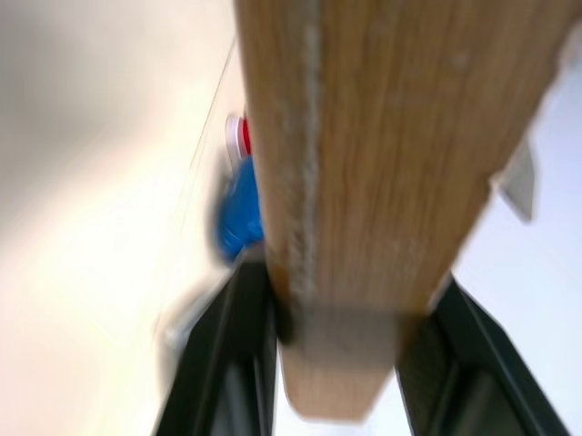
> What's the distance to the spot at x=416, y=175 from the camera position (cm)? Reply in plain English.
The depth is 5.1 cm.
> Depth of the spot at x=452, y=292 from the viewer (cm)? Reply in plain English.
I'd say 6.8 cm.
> How far is the spot at x=452, y=292 to the spot at x=416, y=175 (cm)? Reply in plain English.
Just about 2.9 cm.
> In the actual world, the spot at x=406, y=191 is how far from the spot at x=328, y=307 (cm)? Reply in plain English.
approx 2.6 cm
